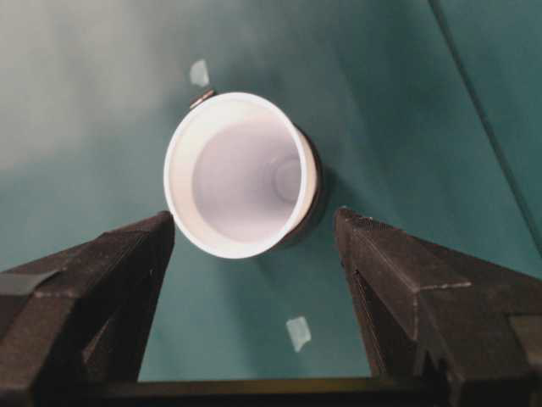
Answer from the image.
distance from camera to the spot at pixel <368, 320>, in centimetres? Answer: Approximately 12.5 centimetres.
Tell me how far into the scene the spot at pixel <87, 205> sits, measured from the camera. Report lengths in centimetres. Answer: Approximately 37.7 centimetres.
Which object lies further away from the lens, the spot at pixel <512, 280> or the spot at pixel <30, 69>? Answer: The spot at pixel <30, 69>.
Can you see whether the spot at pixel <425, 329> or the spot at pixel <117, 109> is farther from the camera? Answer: The spot at pixel <117, 109>.
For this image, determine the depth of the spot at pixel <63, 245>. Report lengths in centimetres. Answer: Approximately 37.7 centimetres.
